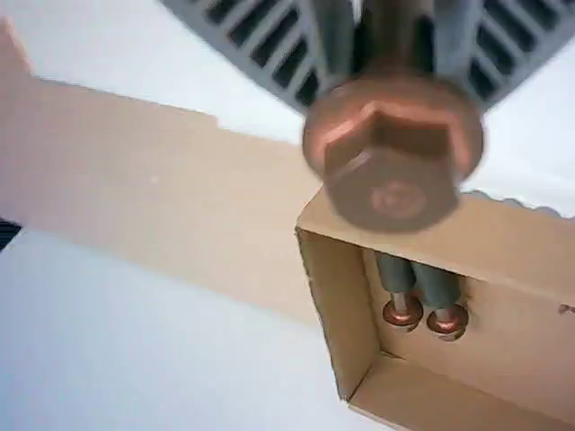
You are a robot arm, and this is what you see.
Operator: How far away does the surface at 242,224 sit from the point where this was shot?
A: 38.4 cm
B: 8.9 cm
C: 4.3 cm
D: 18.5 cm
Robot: A: 38.4 cm
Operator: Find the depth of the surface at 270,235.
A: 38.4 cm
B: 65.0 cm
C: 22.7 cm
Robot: A: 38.4 cm
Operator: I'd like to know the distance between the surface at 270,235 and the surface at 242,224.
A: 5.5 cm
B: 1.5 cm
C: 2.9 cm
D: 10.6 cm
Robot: C: 2.9 cm
